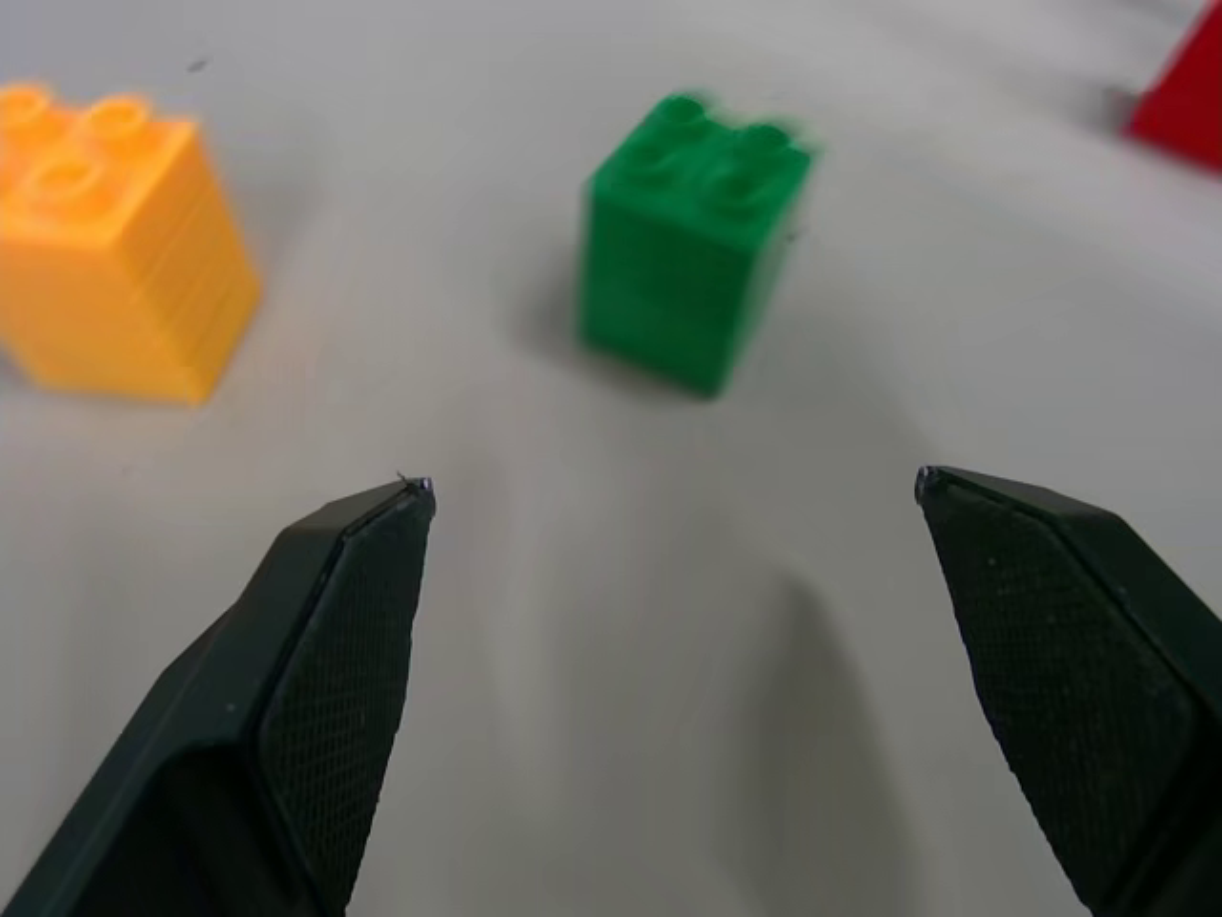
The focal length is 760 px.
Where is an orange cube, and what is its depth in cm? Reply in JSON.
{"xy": [119, 245], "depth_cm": 11.5}
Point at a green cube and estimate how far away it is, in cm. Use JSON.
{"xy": [694, 241], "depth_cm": 12.4}
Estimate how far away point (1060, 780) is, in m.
0.070
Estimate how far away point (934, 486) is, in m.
0.100
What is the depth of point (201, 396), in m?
0.144
